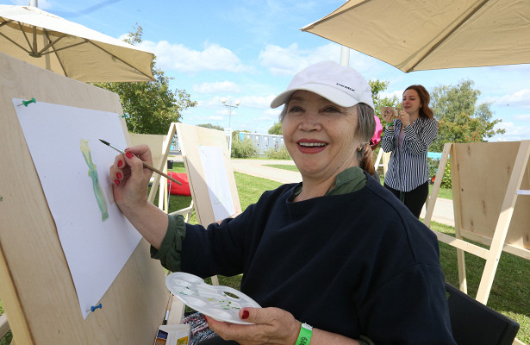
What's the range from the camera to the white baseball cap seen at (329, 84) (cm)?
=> It's 85 centimeters away.
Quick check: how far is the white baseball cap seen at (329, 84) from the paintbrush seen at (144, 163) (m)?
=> Roughly 0.44 meters.
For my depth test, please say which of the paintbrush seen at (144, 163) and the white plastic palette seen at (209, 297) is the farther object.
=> The paintbrush.
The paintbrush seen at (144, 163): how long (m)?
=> Approximately 0.20 meters.
